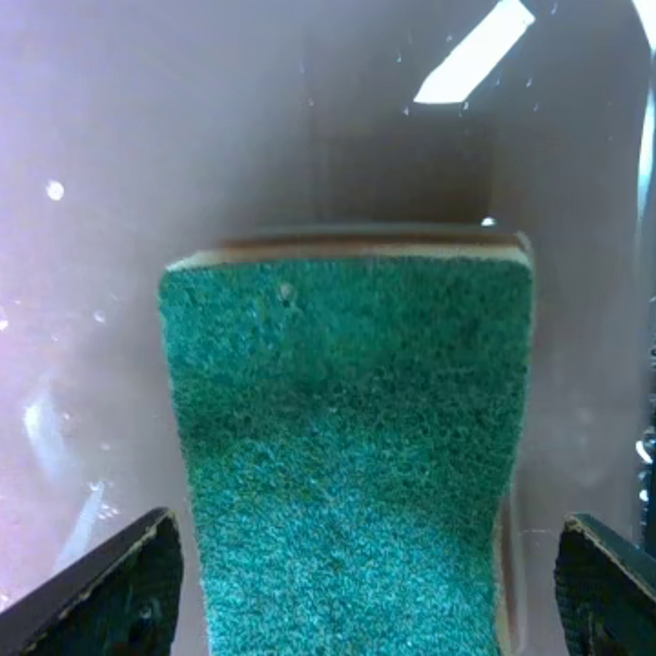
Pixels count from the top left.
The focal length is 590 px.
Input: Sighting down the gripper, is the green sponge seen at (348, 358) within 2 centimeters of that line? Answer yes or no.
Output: No.
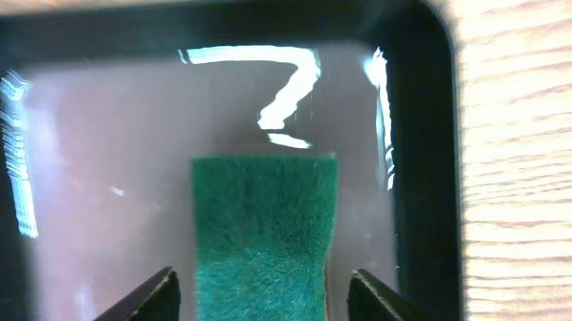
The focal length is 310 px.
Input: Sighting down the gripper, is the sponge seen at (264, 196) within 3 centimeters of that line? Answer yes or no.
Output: Yes.
